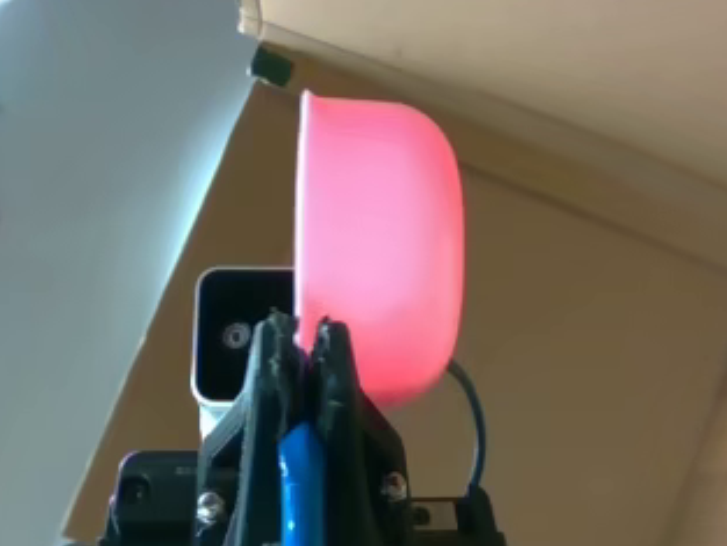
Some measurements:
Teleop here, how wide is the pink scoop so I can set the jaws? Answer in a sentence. The pink scoop has a width of 3.5 centimetres.
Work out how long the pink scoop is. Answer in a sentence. Taking its longest dimension, the pink scoop measures about 6.4 centimetres.
